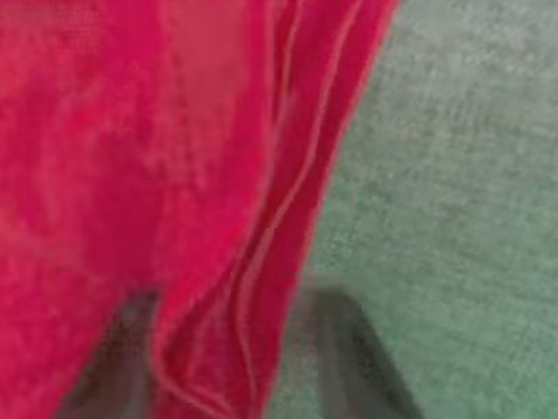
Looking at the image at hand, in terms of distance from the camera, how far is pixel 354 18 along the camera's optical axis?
0.08 m

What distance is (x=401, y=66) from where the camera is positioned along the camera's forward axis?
83mm

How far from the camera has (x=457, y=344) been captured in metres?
0.09

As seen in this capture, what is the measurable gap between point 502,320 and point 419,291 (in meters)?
0.01

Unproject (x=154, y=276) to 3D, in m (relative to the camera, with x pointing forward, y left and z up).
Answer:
(0.087, 0.016, -0.009)

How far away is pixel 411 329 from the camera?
0.294ft

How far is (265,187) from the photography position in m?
0.08

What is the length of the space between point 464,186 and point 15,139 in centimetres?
5.8

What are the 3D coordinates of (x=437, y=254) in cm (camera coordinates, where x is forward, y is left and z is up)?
(8.7, -2.0, -0.6)

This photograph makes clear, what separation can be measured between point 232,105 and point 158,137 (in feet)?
0.03

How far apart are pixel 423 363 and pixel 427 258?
1.4cm

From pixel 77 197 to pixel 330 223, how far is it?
0.03 meters

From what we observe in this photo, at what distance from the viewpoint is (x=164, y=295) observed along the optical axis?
8.7 cm

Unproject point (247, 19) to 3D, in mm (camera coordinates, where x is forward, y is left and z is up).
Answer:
(78, 4, 22)

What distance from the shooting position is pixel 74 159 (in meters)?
0.08

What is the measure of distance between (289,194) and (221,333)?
20mm

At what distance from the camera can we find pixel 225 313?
0.09 m

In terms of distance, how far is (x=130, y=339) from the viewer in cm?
8.1
